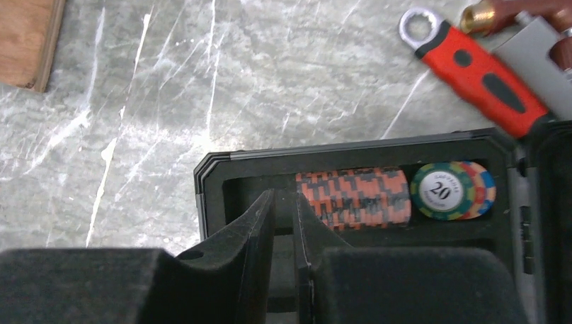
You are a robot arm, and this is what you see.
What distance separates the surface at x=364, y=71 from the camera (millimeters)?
Roughly 246 millimeters.
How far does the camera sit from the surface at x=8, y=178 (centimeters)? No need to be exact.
Roughly 28 centimeters.
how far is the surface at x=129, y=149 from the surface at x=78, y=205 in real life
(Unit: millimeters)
Roughly 69 millimeters.
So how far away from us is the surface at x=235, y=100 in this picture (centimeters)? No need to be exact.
Roughly 26 centimeters.
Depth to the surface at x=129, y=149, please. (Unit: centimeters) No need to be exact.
Roughly 27 centimeters.
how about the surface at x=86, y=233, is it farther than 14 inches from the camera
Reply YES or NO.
NO.
